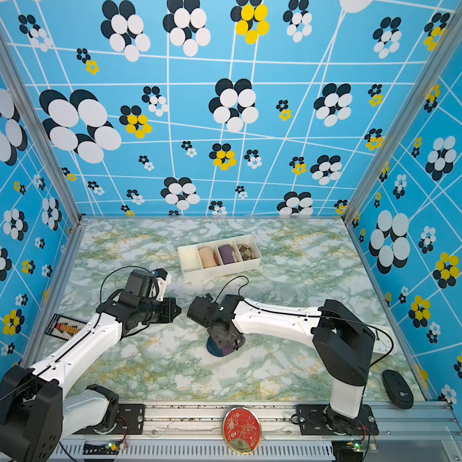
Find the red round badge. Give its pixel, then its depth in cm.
(242, 430), 70.6 cm
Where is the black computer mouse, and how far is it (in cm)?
(397, 389), 77.6 cm
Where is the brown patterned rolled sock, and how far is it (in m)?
(245, 250), 1.049 m
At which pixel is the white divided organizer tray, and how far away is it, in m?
(205, 256), 1.022 m
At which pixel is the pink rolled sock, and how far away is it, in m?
(208, 259), 1.017 m
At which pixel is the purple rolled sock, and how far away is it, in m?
(226, 251), 1.048 m
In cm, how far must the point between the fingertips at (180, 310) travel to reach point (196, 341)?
12.9
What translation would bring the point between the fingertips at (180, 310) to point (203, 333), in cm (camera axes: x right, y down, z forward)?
7.1, 8.9, 6.3
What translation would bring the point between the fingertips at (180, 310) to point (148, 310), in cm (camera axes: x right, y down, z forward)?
-7.3, -3.1, -13.2
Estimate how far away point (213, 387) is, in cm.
80.8
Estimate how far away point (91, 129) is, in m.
0.96
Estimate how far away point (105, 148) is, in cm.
101.5
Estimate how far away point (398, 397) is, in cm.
75.9
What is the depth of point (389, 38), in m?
0.77
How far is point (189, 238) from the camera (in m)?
1.15
